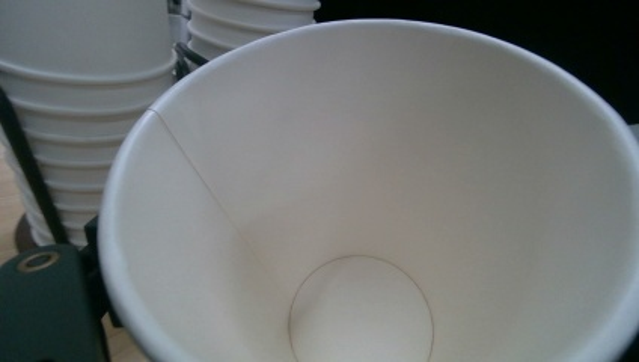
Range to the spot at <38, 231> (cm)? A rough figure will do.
~20 centimeters.

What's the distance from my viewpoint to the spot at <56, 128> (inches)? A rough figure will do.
~6 inches.

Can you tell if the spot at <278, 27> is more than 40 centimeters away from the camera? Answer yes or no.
No.

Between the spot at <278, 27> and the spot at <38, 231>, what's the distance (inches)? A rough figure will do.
~8 inches.

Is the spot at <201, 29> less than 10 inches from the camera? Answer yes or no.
Yes.

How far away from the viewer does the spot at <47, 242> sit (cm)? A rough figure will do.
~20 centimeters.

